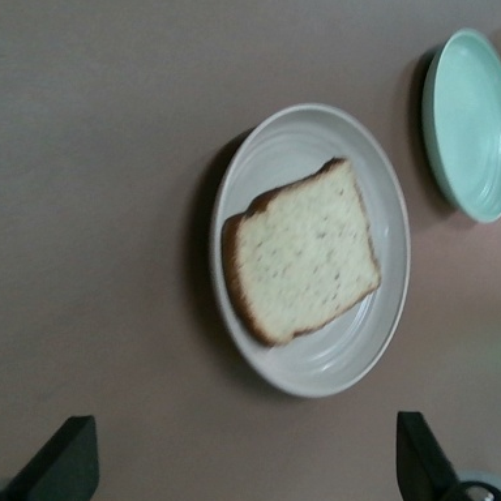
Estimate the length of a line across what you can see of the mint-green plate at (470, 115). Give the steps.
Actual size ≈ 20.0 cm
Opposite edges: (460, 31), (481, 221)
Size in the image = √((481 - 460)² + (221 - 31)²) = 191 px
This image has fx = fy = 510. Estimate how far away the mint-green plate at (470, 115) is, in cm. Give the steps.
Distance from the camera = focal length × actual size / size in the image = 510 × 20.0 / 191 = 53.4 cm
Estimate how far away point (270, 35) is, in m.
0.36
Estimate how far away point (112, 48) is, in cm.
27.9
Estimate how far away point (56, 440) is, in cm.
13.4
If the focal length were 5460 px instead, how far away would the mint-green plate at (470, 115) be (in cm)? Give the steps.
Distance from the camera = focal length × actual size / size in the image = 5460 × 20.0 / 191 = 571.7 cm
